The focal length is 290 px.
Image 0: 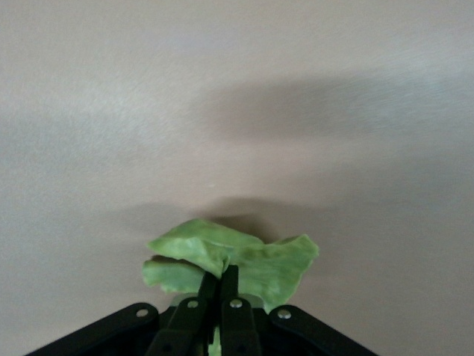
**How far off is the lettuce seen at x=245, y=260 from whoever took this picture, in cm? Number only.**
15.7

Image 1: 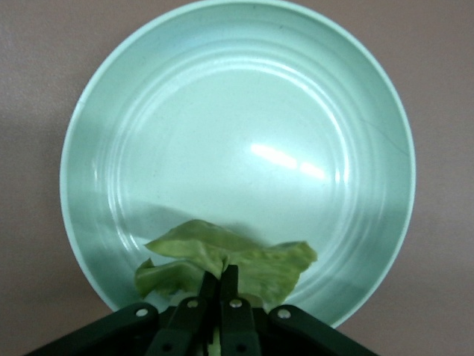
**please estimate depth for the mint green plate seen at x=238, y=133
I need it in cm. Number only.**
17.3

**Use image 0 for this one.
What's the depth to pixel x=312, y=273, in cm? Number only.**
17.3

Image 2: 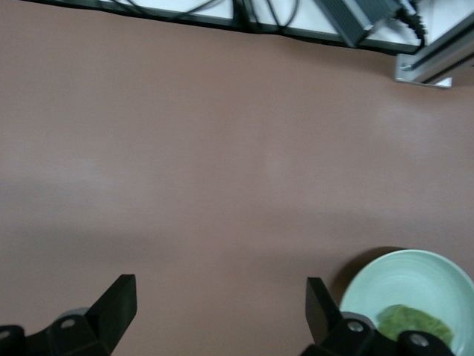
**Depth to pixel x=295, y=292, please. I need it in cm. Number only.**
38.5

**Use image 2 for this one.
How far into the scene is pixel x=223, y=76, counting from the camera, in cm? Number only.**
40.3

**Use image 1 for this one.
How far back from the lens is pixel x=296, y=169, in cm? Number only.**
18.3

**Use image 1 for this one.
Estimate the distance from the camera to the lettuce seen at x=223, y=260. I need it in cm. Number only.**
15.0

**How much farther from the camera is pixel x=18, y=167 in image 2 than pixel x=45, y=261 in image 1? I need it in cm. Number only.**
21.6

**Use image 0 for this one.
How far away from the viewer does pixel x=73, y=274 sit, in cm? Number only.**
17.6

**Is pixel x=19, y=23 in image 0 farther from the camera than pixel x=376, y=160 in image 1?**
No.

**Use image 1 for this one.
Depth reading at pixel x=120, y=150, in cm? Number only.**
15.9

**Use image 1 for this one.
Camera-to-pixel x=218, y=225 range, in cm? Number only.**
17.7

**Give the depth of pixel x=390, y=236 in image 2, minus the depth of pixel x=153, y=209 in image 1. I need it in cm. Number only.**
23.2

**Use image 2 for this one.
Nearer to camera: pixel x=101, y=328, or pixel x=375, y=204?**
pixel x=101, y=328

